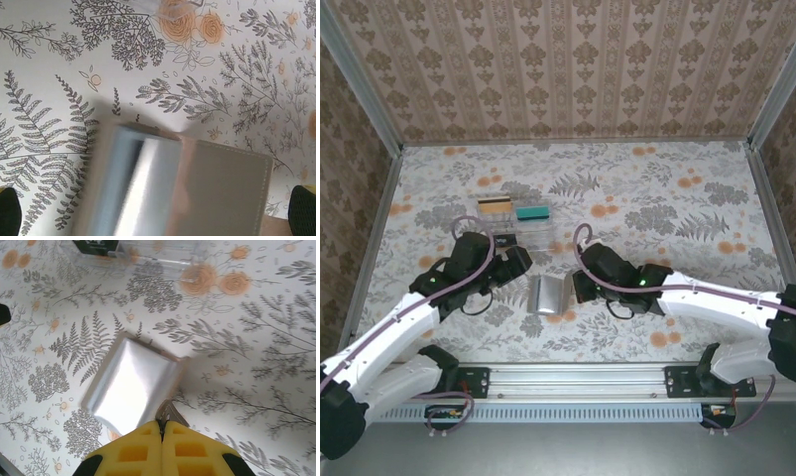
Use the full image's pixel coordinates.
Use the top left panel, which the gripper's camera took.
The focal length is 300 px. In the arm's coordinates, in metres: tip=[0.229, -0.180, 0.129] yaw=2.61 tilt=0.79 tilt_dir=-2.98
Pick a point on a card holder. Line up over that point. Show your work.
Card holder: at (208, 206)
Going straight down, the gripper lands at: (37, 150)
Gap right in the image ≈ 0.109 m
Gap up in the image ≈ -0.049 m
Image right, in the arm's axes = (cos(yaw), sin(yaw)) = (cos(2.61), sin(2.61)) = (-0.862, 0.507)
Image up, in the arm's axes = (-sin(yaw), cos(yaw)) = (-0.507, -0.862)
Move = gap right × image right + gap up × image up = 0.109 × (-0.862, 0.507) + (-0.049) × (-0.507, -0.862) = (-0.069, 0.098) m
Goal = tip + move = (0.229, -0.180) + (-0.069, 0.098) = (0.160, -0.082) m
Length of the move = √((-0.069)² + 0.098²) = 0.120 m
Already lined up (within 0.02 m)? 0.120 ≥ 0.02, so no
